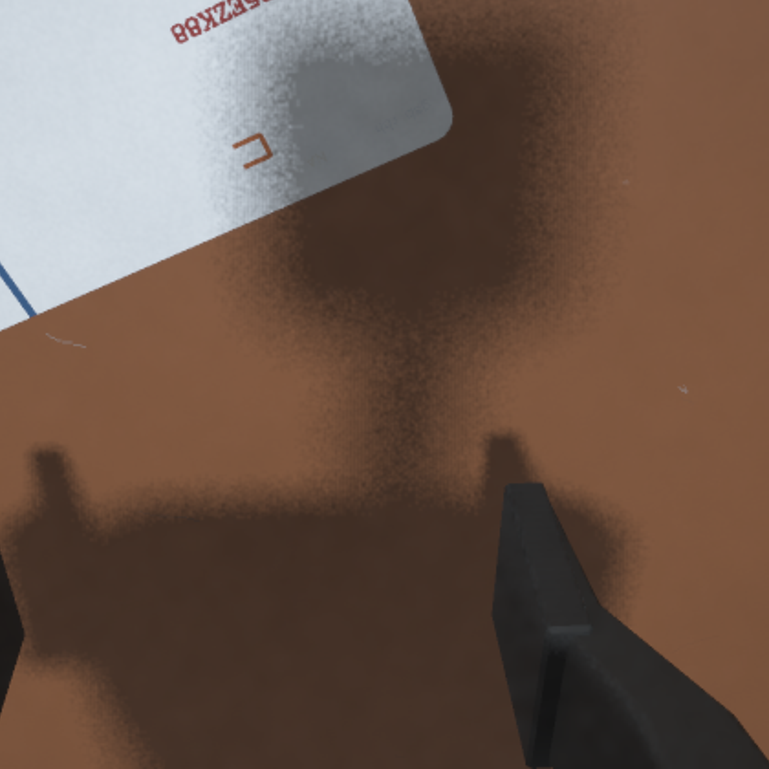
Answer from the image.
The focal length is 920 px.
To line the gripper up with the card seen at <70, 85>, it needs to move 2.2 cm left.
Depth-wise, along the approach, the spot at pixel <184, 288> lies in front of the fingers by 2.6 cm.
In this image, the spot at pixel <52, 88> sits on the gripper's left.
